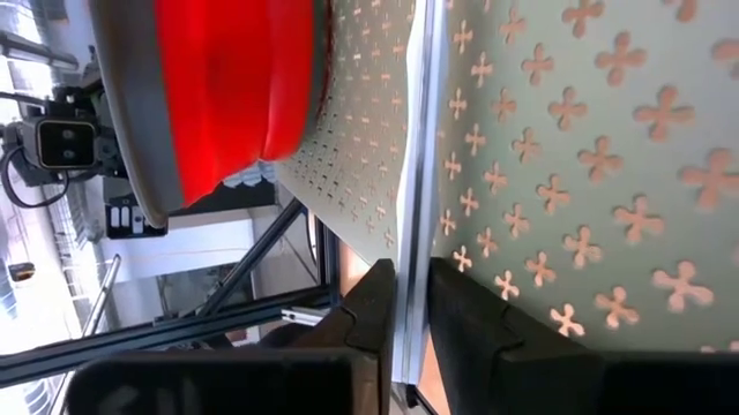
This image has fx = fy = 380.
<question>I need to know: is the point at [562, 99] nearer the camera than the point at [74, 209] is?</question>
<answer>Yes.</answer>
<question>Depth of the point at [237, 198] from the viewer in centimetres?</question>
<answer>448</answer>
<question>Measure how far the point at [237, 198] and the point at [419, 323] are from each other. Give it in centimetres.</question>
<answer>467</answer>
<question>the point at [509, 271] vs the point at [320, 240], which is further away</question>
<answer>point at [320, 240]</answer>
